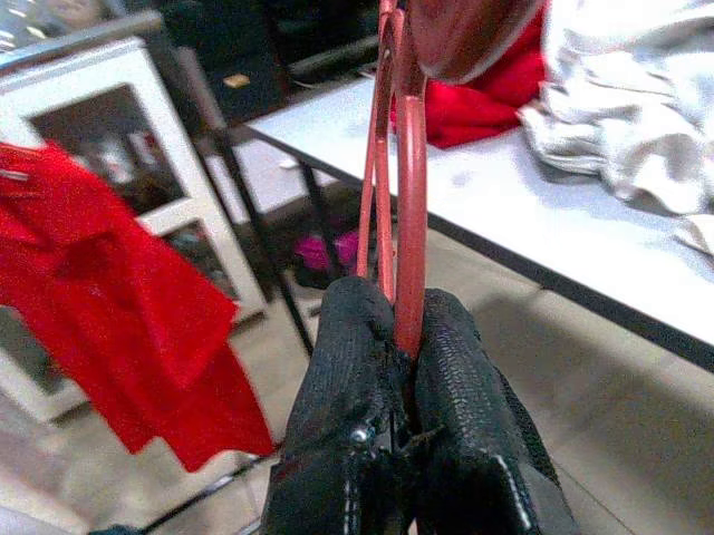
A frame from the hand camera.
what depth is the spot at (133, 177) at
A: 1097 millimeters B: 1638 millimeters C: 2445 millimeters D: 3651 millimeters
A
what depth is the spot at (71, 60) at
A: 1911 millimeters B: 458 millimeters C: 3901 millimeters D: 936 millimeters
D
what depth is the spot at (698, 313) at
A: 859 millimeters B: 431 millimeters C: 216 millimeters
C
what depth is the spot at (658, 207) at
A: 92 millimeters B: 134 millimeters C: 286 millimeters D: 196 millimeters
C
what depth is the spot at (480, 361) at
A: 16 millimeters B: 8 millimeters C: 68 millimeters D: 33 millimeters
C
